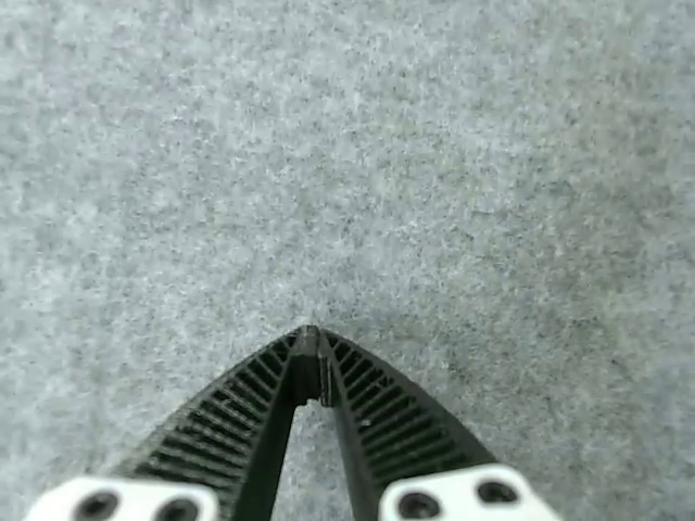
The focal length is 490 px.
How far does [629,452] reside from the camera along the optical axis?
12.8 cm

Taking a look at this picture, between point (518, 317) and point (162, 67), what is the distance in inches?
4.90

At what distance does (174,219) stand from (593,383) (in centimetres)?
12.2

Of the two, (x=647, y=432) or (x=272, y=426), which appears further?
(x=647, y=432)

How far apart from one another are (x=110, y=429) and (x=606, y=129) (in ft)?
0.522

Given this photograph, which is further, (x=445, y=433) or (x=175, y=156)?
(x=175, y=156)

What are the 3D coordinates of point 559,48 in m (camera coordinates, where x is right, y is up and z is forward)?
(0.063, 0.059, 0.141)

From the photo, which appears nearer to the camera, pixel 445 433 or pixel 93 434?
pixel 445 433

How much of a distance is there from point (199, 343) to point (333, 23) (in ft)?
0.328

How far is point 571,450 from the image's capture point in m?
0.128

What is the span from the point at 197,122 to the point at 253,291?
0.052 metres

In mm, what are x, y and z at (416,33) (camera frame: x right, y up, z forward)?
(23, 65, 144)

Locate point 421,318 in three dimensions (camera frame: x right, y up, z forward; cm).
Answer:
(2.3, -1.7, 13.4)

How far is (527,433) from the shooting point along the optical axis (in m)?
0.129

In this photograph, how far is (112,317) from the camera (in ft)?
0.456

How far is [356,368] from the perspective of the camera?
0.109m

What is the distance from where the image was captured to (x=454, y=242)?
0.445ft

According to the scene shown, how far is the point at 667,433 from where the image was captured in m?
0.128

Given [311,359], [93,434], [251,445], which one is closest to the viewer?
[251,445]

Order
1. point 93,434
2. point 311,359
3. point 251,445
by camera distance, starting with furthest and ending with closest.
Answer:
point 93,434, point 311,359, point 251,445

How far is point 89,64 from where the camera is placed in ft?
0.489

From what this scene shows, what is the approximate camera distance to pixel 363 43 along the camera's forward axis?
0.473ft
